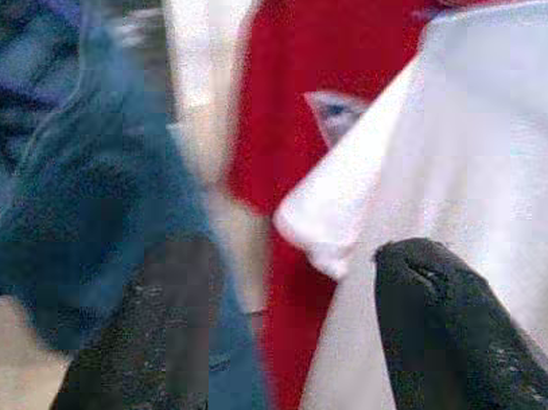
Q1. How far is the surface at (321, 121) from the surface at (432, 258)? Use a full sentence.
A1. From the surface at (321, 121) to the surface at (432, 258) it is 433 millimetres.

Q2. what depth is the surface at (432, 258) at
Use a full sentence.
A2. The distance between the camera and the surface at (432, 258) comes out to 86 millimetres.

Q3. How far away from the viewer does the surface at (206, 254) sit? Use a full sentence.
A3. The image puts the surface at (206, 254) at a depth of 85 millimetres.

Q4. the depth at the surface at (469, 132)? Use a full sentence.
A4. The image puts the surface at (469, 132) at a depth of 360 millimetres.

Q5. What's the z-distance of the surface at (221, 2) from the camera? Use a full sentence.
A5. From where the picture was taken, the surface at (221, 2) is about 827 millimetres away.

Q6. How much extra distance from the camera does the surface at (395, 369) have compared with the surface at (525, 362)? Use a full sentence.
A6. The distance from the camera to the surface at (395, 369) exceeds that to the surface at (525, 362) by 26 millimetres.

